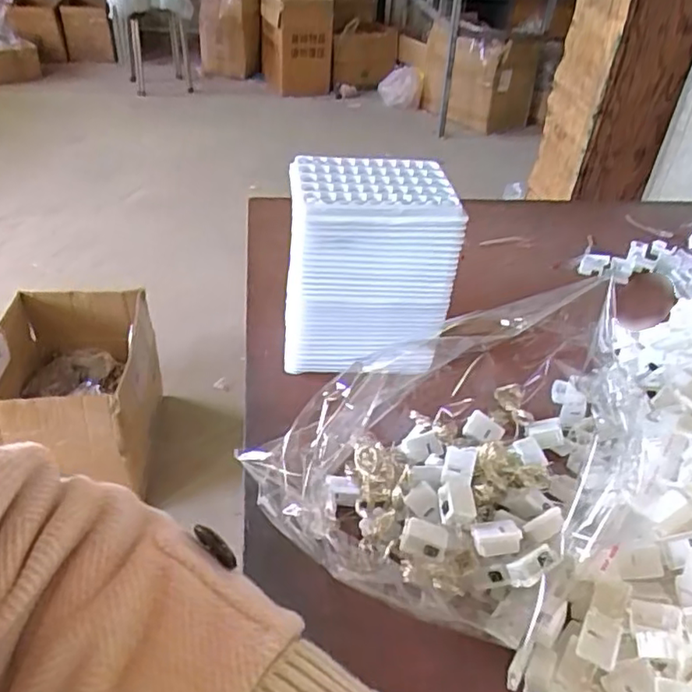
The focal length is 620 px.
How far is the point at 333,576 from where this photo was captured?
1.272ft

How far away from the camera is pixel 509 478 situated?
418mm

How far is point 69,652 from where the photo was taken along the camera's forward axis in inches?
9.77

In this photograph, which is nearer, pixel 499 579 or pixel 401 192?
pixel 499 579

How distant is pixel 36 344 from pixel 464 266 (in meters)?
1.062

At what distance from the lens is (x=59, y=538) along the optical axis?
267 mm

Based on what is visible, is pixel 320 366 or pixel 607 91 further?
pixel 607 91

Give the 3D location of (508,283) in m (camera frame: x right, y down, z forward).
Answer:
(0.190, -0.073, 0.725)

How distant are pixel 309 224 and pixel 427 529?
0.751 feet

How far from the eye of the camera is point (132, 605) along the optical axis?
0.842 ft

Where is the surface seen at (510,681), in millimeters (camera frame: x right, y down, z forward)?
(88, 179, 330)

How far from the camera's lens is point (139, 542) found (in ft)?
0.911

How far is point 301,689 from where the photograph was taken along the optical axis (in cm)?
24.1

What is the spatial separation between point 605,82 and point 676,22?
158 millimetres

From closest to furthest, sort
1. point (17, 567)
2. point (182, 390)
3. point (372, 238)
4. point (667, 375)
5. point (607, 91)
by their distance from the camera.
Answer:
point (17, 567), point (372, 238), point (667, 375), point (607, 91), point (182, 390)

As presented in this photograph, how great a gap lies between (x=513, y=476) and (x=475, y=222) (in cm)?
40.8

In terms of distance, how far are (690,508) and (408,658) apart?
0.647 feet

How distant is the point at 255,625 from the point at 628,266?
2.078ft

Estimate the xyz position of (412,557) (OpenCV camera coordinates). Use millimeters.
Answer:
(40, 126, 368)

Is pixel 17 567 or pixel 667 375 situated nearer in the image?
pixel 17 567

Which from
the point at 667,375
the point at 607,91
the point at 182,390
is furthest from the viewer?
the point at 182,390

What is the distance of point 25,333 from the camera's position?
1361mm

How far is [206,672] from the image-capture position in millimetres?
237
